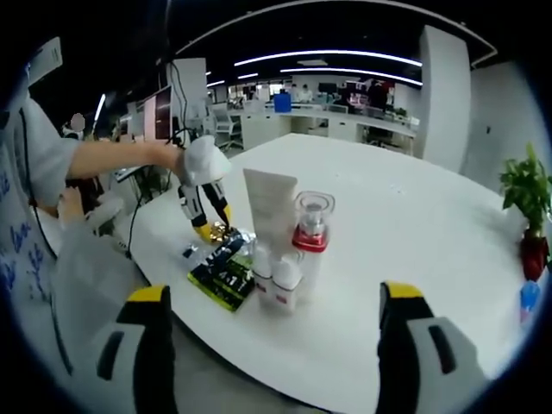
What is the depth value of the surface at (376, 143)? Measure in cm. The z-distance from the camera to the surface at (376, 143) is 273.7 cm.
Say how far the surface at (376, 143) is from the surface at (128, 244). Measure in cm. In the real scene, the surface at (376, 143) and the surface at (128, 244) are separated by 345.0 cm, point to point.
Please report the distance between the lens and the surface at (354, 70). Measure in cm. The depth of the surface at (354, 70) is 372.6 cm.
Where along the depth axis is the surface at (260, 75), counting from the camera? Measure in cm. The surface at (260, 75) sits 472.2 cm from the camera.
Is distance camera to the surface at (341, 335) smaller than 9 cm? no
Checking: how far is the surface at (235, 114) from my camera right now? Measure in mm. The surface at (235, 114) sits 2947 mm from the camera.
